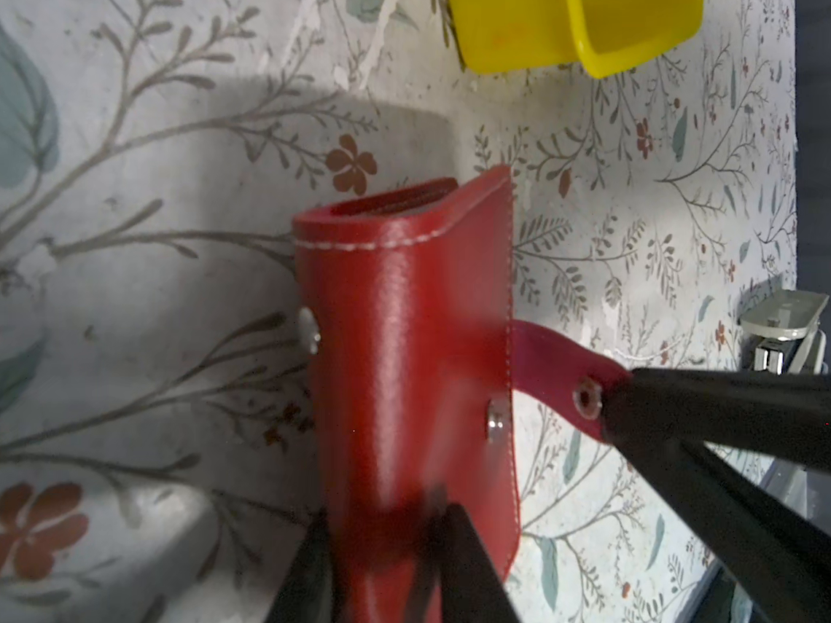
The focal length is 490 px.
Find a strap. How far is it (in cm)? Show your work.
Pixel: (544, 353)
Opposite edges: (546, 405), (577, 343)
Size in pixels = sqrt((577 - 546)^2 + (405 - 343)^2) = 69 px
Actual size: about 1.8 cm
Distance = focal length * actual size / size in pixels = 490 * 1.8 / 69 = 12.8 cm
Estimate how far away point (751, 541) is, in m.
0.099
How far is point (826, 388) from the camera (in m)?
0.096
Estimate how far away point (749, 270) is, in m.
0.369
